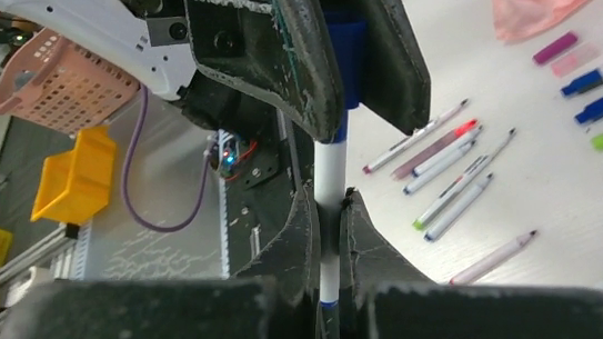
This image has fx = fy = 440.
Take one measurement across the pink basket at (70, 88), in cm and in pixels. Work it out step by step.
Actual size ≈ 24.7 cm
Opposite edges: (8, 64), (106, 118)
Size in pixels = √((106 - 8)² + (118 - 64)²) = 112 px
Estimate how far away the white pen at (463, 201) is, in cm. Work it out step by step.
Actual size ≈ 8.8 cm
Opposite edges: (427, 240), (491, 173)
Size in pixels = √((491 - 427)² + (240 - 173)²) = 93 px
Depth = focal length × actual size / size in pixels = 440 × 8.8 / 93 = 41.6 cm
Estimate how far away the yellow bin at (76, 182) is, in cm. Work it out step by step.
Actual size ≈ 17.0 cm
Opposite edges: (68, 223), (80, 131)
Size in pixels = √((80 - 68)² + (223 - 131)²) = 93 px
Depth = focal length × actual size / size in pixels = 440 × 17.0 / 93 = 80.4 cm
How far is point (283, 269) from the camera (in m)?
0.082
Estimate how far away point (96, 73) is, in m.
0.843
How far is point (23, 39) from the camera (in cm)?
123.4
